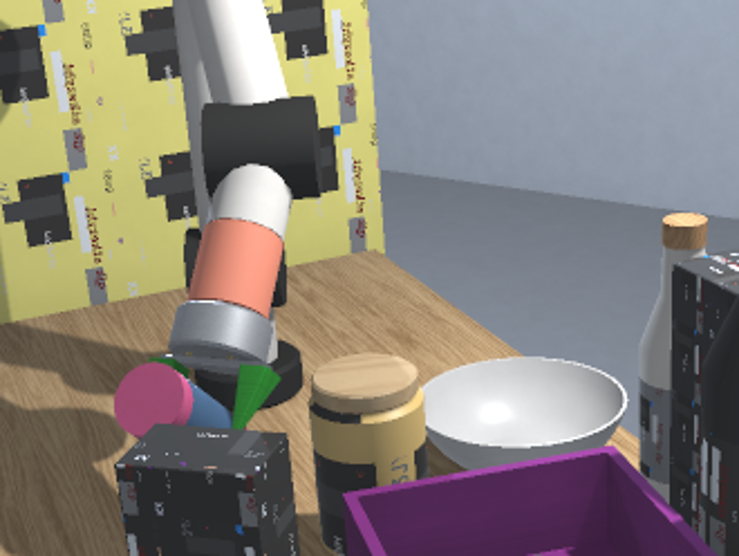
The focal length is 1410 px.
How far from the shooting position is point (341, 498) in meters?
1.001

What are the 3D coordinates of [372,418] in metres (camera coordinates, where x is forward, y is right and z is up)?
(0.976, 0.002, -0.097)

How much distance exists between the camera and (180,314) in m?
1.022

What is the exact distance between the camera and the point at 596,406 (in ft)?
3.861

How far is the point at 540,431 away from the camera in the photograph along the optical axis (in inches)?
47.06

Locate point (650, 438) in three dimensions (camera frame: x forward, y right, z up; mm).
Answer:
(1021, 203, -116)

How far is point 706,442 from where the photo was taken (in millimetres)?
861

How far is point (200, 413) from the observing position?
0.957 meters

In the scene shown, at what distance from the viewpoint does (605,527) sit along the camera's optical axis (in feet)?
3.353

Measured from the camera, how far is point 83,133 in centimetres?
152.7

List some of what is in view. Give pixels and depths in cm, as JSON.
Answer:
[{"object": "box", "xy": [216, 550], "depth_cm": 85.5}, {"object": "bowl", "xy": [520, 411], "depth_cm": 121.2}, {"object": "jar", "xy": [363, 433], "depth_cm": 97.6}]
